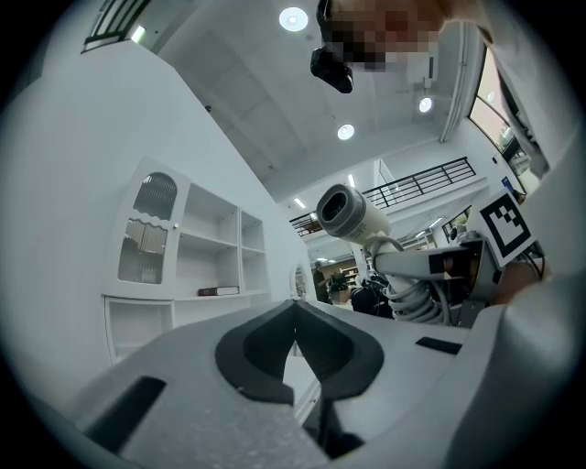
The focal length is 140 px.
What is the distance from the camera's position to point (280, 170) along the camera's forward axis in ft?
17.064

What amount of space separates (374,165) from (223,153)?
5595 millimetres

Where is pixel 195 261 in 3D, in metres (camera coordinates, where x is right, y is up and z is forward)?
(-0.641, -0.185, 0.797)

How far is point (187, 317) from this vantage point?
63.5 cm

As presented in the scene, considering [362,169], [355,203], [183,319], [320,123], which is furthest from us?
[362,169]

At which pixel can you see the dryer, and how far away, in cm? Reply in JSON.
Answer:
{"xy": [348, 212], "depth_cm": 16.0}

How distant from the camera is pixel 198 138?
1019mm

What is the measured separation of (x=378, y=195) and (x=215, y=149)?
14.783 ft

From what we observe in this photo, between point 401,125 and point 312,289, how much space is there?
250.39 inches

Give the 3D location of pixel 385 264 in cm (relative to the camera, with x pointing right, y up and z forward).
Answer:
(11.3, -3.8, 14.9)

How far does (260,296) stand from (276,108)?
15.065 ft

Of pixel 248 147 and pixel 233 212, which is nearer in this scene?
pixel 233 212

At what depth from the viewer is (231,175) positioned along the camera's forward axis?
4.472 feet

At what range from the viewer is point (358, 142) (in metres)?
4.148

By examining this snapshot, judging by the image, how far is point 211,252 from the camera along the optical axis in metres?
0.914

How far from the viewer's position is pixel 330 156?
4.492 meters

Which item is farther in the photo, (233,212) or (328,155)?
(328,155)

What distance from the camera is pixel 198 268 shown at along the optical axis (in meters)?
0.797
